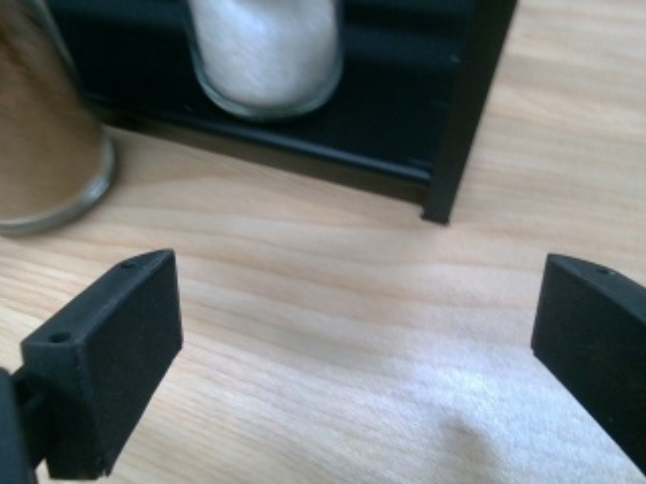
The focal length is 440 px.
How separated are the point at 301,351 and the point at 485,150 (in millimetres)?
116

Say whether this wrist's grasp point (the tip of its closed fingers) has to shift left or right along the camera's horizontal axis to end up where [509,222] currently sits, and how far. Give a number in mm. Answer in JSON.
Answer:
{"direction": "right", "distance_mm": 63}

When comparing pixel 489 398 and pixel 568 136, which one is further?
pixel 568 136

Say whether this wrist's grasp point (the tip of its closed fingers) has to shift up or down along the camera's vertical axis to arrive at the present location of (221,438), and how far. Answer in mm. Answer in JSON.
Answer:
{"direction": "down", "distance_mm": 53}

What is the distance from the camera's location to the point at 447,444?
0.128m

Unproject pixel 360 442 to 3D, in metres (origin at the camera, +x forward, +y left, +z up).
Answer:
(0.129, -0.011, -0.059)

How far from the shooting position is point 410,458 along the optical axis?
12.6 centimetres

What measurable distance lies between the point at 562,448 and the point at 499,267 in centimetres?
6.0

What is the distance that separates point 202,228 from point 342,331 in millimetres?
68

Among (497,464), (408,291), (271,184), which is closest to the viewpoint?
(497,464)

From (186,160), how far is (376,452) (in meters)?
0.139

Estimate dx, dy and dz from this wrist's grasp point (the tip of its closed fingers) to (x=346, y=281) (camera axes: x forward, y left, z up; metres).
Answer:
(0.043, -0.001, -0.007)

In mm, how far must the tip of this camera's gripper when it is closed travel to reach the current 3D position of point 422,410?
54

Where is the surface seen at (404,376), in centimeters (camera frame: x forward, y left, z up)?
(13.9, -2.6, -4.2)

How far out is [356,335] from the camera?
145 mm

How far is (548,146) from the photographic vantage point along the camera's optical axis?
0.612 feet

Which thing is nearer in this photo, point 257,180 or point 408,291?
point 408,291

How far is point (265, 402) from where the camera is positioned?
0.136 metres

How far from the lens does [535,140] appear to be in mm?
189

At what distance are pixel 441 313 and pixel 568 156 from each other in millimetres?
93

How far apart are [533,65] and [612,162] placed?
0.067 meters

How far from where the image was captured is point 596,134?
0.189 m

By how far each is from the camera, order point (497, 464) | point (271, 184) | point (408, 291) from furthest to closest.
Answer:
point (271, 184) > point (408, 291) > point (497, 464)

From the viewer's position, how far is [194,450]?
129mm

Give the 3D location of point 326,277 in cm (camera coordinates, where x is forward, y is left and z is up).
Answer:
(15.6, -0.1, -1.3)

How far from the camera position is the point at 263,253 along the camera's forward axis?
0.535 feet

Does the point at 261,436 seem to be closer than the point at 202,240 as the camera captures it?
Yes
